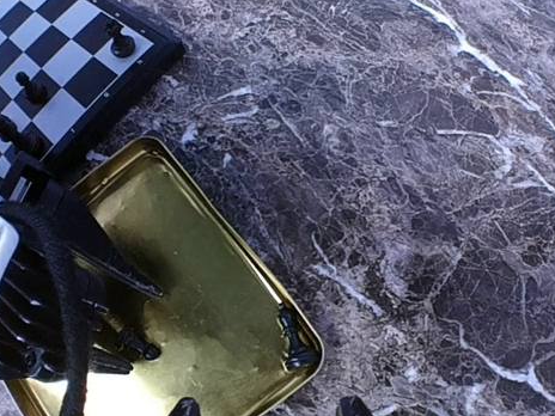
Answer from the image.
Q1. In this image, is the point at (157, 385) over 9 centimetres away from the camera?
A1. Yes.

Q2. Find the depth of the point at (20, 145). Round it.
A2. Roughly 24 centimetres.

Q3. Need to know if the point at (102, 85) is further from the camera than the point at (386, 385).
A3. Yes.

Q4. what depth is the point at (312, 310) at
Round it.
A4. Roughly 22 centimetres.

Q5. From the point at (386, 385), how far is the point at (14, 96)? Round it.
A5. Roughly 32 centimetres.

Q6. Estimate depth: the point at (62, 158). Round it.
A6. Roughly 24 centimetres.

